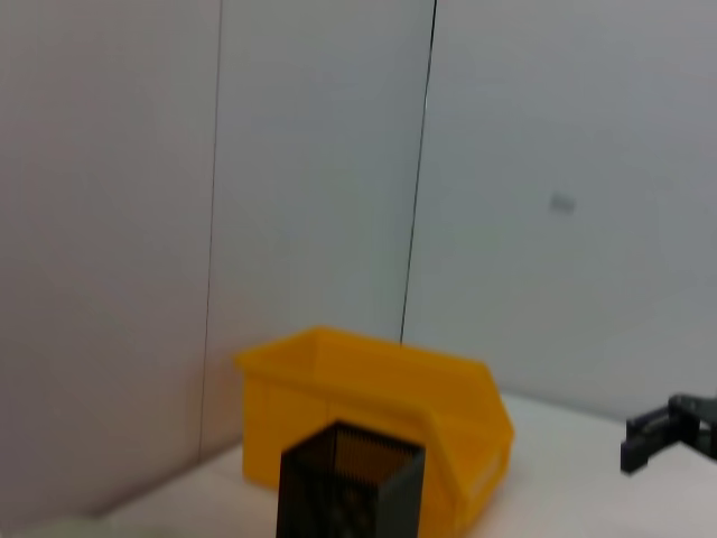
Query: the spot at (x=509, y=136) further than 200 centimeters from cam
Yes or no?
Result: no
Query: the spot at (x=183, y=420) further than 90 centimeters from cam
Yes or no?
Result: no
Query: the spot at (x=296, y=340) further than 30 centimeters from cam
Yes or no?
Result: yes
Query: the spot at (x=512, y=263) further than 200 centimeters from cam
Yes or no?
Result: no
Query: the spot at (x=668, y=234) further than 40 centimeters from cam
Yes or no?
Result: yes
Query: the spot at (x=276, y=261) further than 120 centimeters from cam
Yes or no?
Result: no
